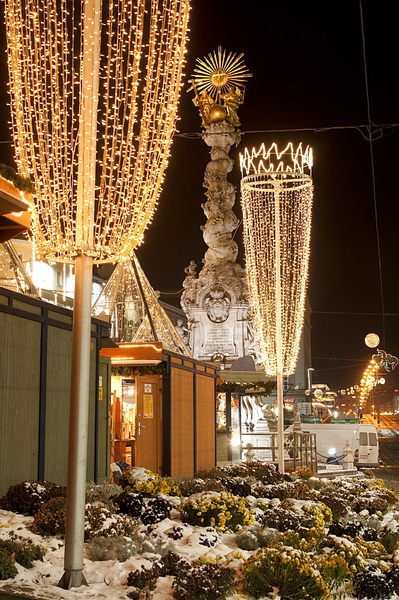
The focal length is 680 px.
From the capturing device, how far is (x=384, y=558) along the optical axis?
930cm

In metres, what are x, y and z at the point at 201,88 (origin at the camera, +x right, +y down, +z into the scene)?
(0.11, -13.30, 42.50)

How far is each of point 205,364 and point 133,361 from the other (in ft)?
16.9

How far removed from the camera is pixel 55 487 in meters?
9.94

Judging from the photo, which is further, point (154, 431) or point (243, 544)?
point (154, 431)

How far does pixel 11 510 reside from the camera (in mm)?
9312

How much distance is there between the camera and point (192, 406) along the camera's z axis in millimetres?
19203

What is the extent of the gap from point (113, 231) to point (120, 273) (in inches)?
566

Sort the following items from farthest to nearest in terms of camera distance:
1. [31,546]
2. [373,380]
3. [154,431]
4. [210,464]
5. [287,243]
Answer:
1. [373,380]
2. [287,243]
3. [210,464]
4. [154,431]
5. [31,546]

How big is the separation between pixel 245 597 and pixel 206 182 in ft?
115

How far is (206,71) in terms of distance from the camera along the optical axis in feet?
139

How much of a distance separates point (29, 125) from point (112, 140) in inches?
40.1

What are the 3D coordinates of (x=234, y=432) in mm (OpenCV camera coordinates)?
(1432, 5469, 27812)

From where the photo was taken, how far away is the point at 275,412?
124ft

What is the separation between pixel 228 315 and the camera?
37750 mm

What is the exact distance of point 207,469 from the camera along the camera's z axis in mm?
19922

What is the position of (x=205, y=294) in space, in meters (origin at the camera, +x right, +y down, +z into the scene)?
(0.34, -0.29, 38.22)

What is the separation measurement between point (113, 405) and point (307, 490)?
23.2 feet

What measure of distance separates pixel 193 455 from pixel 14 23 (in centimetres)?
1337

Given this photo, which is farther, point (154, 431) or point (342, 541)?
point (154, 431)

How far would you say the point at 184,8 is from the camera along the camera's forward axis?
838cm

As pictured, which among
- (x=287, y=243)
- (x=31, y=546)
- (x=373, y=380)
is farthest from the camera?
(x=373, y=380)

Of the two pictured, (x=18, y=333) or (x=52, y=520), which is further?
(x=18, y=333)
